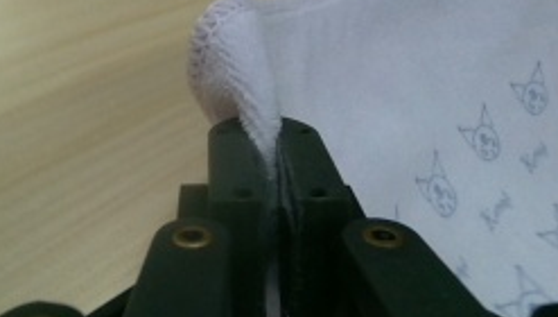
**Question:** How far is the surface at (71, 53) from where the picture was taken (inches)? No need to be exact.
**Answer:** It's about 8 inches away.

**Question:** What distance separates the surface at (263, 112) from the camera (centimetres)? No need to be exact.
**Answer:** The camera is 11 centimetres from the surface at (263, 112).

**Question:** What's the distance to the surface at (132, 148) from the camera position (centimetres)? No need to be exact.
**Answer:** It's roughly 19 centimetres from the lens.

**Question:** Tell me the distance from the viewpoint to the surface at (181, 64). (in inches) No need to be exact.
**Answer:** It's about 9 inches away.

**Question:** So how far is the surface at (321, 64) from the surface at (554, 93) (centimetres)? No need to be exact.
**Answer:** roughly 16 centimetres

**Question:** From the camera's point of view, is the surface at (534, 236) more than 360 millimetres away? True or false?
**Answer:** False

